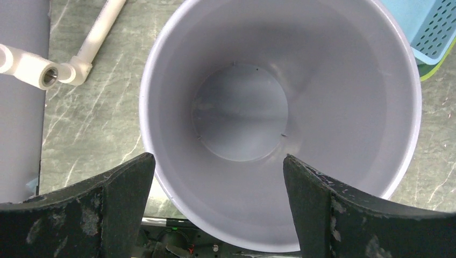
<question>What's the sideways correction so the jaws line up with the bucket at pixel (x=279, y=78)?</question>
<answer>Right: 108 millimeters</answer>
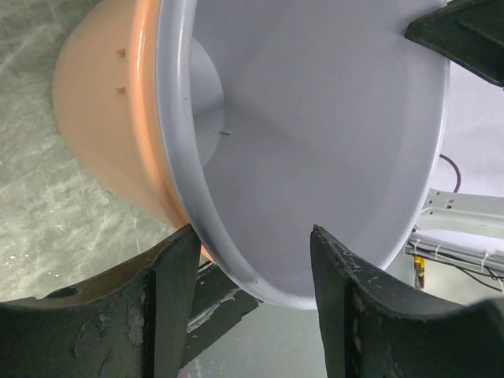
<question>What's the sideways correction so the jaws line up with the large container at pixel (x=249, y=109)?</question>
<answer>Left: 14 millimeters</answer>
